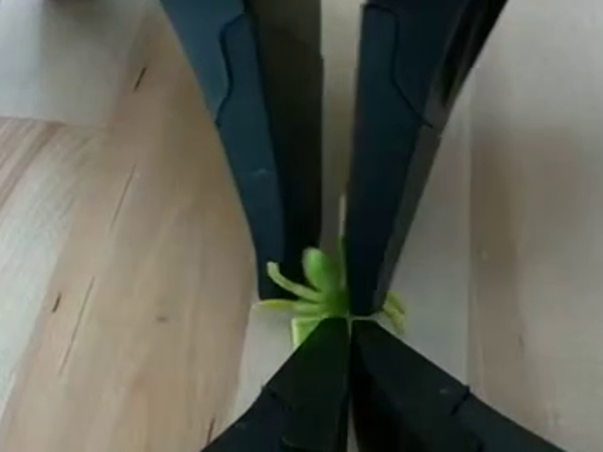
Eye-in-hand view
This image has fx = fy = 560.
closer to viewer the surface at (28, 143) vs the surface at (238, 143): The surface at (238, 143).
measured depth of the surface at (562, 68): 135 millimeters.
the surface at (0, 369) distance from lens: 107 millimeters.
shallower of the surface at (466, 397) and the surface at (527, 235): The surface at (466, 397).
